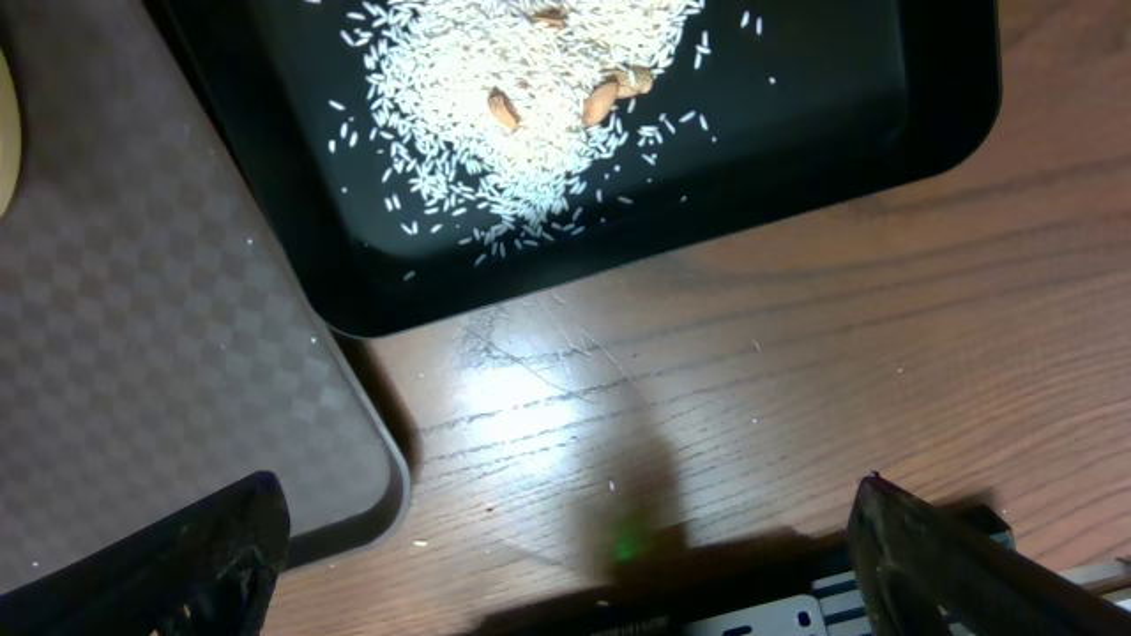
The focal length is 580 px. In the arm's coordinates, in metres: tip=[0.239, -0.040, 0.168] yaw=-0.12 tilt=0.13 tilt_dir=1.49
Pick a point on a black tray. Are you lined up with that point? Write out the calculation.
Black tray: at (873, 112)
Spot straight below the gripper: (564, 295)
Error right in the picture ≈ 0.131 m
Error up in the picture ≈ 0.072 m
Picture right, in the arm's axes = (cos(yaw), sin(yaw)) = (cos(-0.12), sin(-0.12)) = (0.993, -0.120)
Picture up, in the arm's axes = (-sin(yaw), cos(yaw)) = (0.120, 0.993)
Move = error right × picture right + error up × picture up = 0.131 × (0.993, -0.120) + 0.072 × (0.120, 0.993) = (0.139, 0.056) m
New position = tip + move = (0.239, -0.040) + (0.139, 0.056) = (0.378, 0.016) m
Distance to move = √(0.139² + 0.056²) = 0.150 m
Lined up (within 0.02 m)? 0.150 ≥ 0.02, so no
